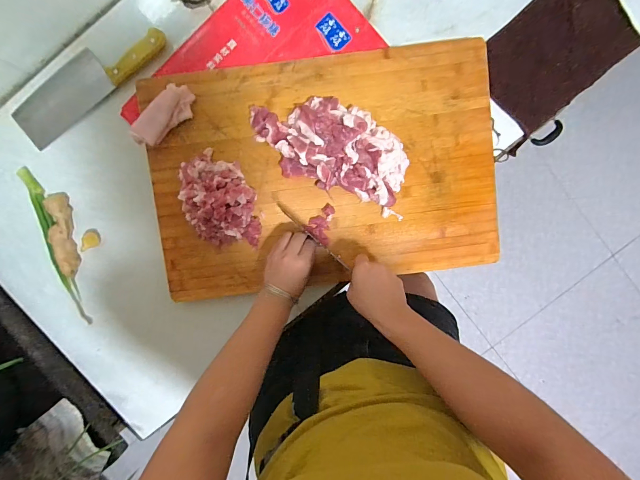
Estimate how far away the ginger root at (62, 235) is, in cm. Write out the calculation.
Opposite edges: (54, 193), (70, 277)
Physical size ≈ 14.6 cm
Apparent size = √((70 - 54)² + (277 - 193)²) = 86 px
Focal length ≈ 320 px
Distance from the camera = focal length × physical size / apparent size = 320 × 14.6 / 86 = 54.3 cm
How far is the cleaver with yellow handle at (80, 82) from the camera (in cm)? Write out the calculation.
Opposite edges: (26, 136), (155, 28)
Physical size ≈ 27.4 cm
Apparent size = √((155 - 26)² + (136 - 28)²) = 168 px
Distance from the camera = focal length × physical size / apparent size = 320 × 27.4 / 168 = 52.2 cm
